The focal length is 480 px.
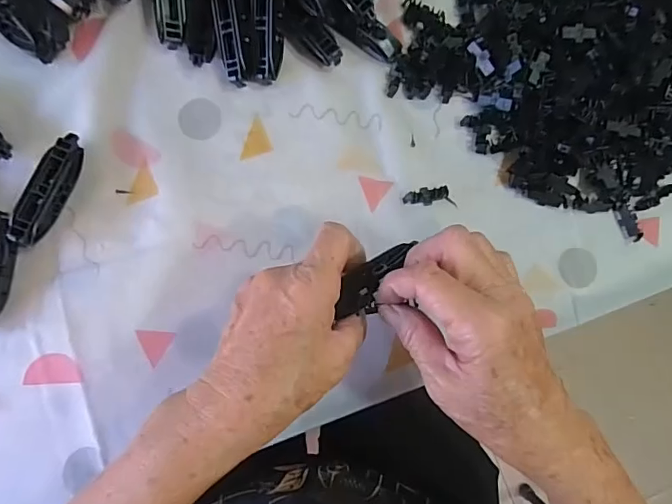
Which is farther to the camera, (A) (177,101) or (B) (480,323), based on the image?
(A) (177,101)

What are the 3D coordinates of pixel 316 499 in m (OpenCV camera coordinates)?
(-0.013, 0.182, 0.349)

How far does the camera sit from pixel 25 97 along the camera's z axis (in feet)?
1.233

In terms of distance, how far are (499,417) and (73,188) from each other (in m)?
0.324

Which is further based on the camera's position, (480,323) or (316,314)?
(316,314)

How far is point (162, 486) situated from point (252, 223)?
0.613ft

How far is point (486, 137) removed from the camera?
37.5 centimetres

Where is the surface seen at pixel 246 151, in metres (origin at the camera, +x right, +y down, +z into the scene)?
(-0.065, -0.074, 0.372)

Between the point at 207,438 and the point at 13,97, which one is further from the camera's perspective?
the point at 13,97

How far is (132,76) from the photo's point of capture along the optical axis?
381mm

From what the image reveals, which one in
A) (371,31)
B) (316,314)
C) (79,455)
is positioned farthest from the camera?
(371,31)

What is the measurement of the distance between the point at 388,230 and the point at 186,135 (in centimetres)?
16.5

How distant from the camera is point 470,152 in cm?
37.7

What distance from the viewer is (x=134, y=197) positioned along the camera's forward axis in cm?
36.7

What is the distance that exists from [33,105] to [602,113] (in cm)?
42.2

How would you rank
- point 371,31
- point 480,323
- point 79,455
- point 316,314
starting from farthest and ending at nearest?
point 371,31 → point 79,455 → point 316,314 → point 480,323

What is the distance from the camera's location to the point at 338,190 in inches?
14.55

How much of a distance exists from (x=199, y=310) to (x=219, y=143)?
124mm

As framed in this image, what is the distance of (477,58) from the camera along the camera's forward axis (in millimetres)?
370

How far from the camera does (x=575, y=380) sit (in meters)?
0.909

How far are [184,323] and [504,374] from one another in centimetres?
22.6

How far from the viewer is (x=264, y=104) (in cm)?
37.9

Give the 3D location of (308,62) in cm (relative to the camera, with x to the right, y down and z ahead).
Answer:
(-1.9, -14.5, 38.2)
